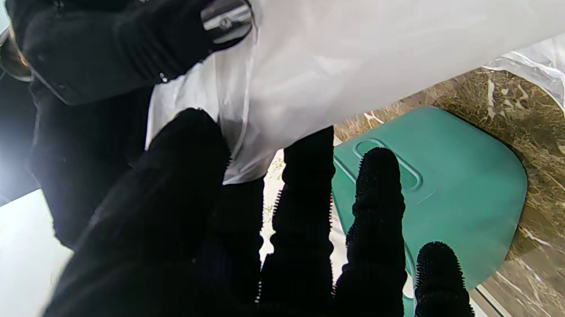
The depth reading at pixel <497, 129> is 29.9 cm.
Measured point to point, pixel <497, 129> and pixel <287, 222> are 27.8 cm apart.
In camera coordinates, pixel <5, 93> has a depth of 263.3 cm.
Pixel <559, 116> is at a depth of 23.9 cm.
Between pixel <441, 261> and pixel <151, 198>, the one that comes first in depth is pixel <151, 198>.
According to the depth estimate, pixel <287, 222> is 11.7 cm from the camera.
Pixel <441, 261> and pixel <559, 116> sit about 19.7 cm from each other.
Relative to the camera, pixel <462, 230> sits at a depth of 27.9 cm.
